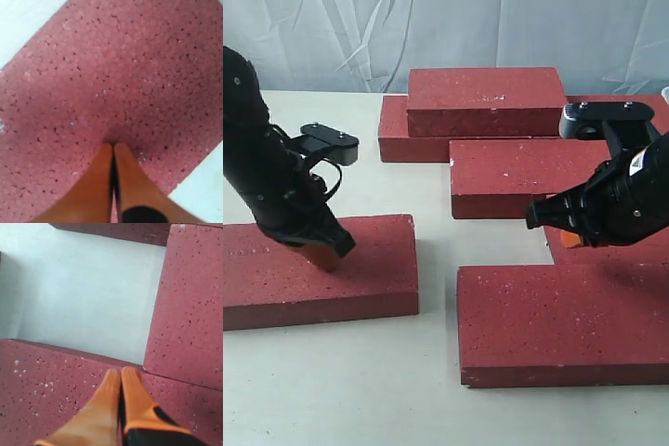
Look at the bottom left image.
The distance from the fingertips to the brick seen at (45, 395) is 9.4 cm.
